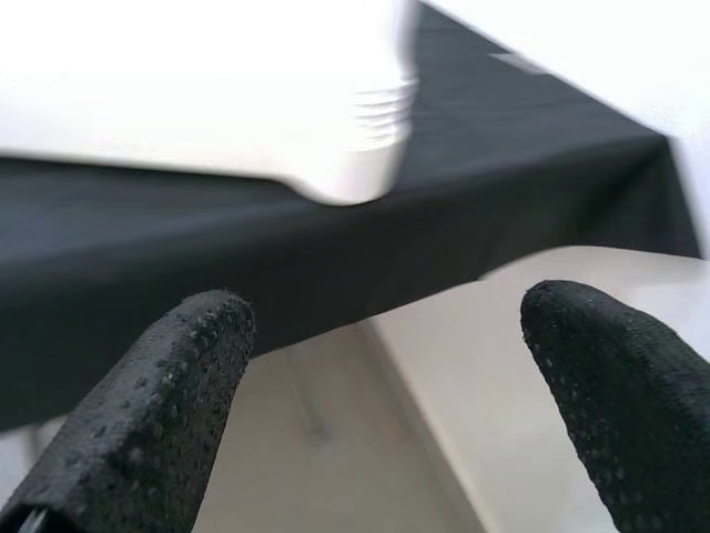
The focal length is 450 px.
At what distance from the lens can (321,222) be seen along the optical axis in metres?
0.242

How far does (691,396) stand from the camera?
6.1cm

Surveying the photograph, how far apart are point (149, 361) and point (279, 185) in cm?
18.7

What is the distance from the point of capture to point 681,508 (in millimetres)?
61

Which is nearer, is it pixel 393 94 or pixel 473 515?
pixel 393 94

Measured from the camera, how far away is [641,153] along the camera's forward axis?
358mm

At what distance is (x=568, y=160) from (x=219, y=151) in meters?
0.243

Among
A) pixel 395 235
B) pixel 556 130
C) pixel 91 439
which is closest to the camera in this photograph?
pixel 91 439

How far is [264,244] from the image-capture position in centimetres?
23.3

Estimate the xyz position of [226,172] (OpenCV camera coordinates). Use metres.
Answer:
(-0.069, -0.049, 0.238)

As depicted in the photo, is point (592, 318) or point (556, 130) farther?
point (556, 130)

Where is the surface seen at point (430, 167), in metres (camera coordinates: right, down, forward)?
(0.045, -0.062, 0.280)

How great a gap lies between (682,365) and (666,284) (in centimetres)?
40.9

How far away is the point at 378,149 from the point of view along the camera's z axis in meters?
0.218

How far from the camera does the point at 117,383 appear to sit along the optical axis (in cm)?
6.3

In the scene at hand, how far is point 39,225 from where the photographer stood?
7.85 inches

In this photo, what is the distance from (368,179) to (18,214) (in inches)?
6.36

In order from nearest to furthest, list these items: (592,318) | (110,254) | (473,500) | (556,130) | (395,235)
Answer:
(592,318) → (110,254) → (395,235) → (556,130) → (473,500)

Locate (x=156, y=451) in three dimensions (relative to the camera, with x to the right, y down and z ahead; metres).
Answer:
(-0.027, 0.025, 0.061)

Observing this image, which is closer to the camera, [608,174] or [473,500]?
[608,174]

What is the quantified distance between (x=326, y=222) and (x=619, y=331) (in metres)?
0.183

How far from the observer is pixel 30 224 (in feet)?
0.651

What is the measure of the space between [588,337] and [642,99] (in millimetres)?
411
